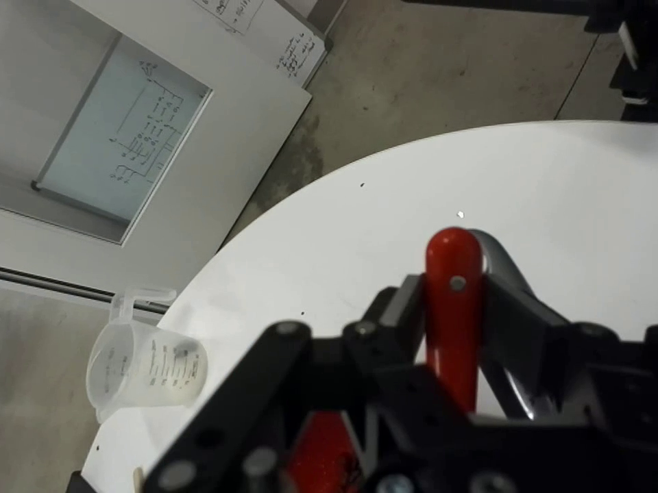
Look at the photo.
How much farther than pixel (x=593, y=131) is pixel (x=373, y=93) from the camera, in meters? approximately 1.25 meters
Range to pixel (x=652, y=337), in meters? approximately 0.11 meters
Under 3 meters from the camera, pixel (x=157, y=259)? yes
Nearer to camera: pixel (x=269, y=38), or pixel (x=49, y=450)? pixel (x=269, y=38)
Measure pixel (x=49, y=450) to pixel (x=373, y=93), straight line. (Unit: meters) approximately 2.06 meters
